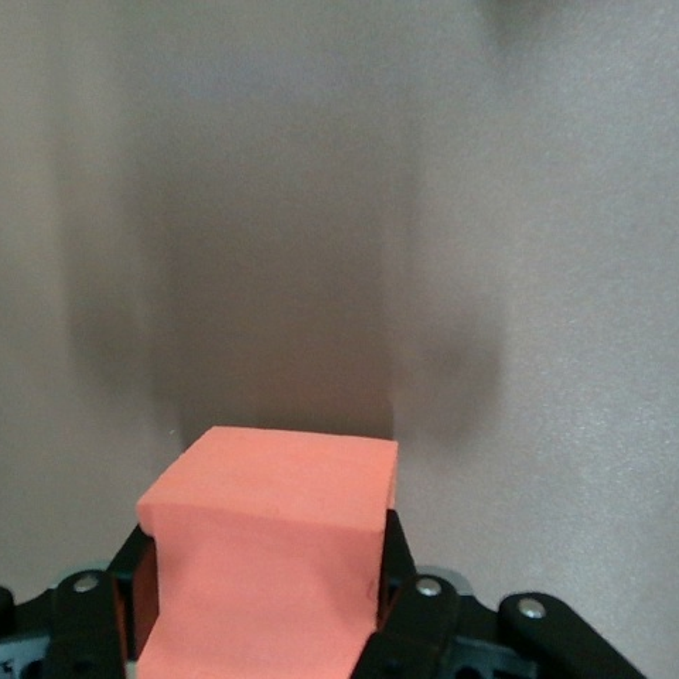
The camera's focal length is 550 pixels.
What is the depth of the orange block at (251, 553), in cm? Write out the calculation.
Actual size ≈ 5.5 cm
Opposite edges: (157, 553), (381, 553)
Size in the image = 381 − 157 = 224 px
Depth = focal length × actual size / size in the image = 550 × 5.5 / 224 = 13.5 cm
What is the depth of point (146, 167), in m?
0.189
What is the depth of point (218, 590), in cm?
13.5
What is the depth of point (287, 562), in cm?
13.0
